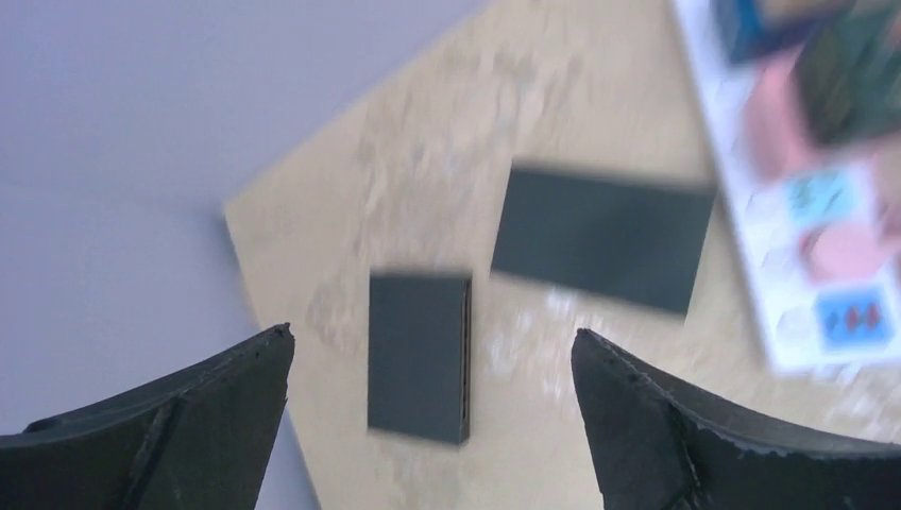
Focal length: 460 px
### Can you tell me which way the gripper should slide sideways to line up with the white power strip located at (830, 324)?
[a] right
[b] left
a

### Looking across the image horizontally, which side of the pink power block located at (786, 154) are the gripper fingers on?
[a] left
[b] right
a

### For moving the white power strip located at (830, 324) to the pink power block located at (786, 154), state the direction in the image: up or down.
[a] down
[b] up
b

